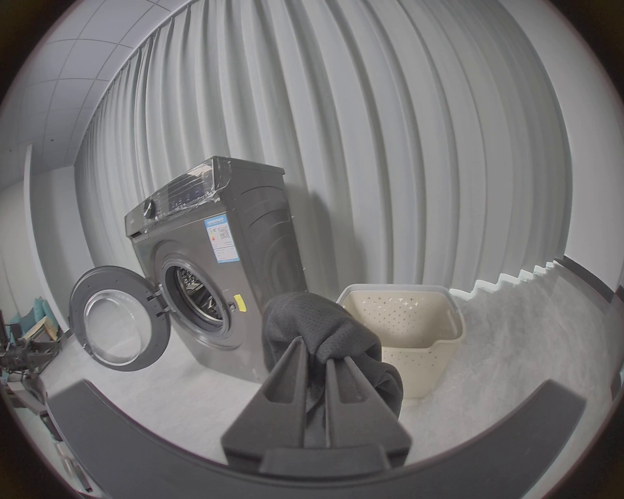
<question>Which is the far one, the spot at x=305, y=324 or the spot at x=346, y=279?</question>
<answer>the spot at x=346, y=279</answer>
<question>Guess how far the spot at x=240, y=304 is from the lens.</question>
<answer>42.7 centimeters</answer>
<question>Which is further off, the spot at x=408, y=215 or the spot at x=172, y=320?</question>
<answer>the spot at x=408, y=215</answer>
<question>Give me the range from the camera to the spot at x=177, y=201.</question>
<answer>34.8 centimeters</answer>
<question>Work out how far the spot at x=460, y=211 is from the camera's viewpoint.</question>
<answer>72.4 centimeters</answer>
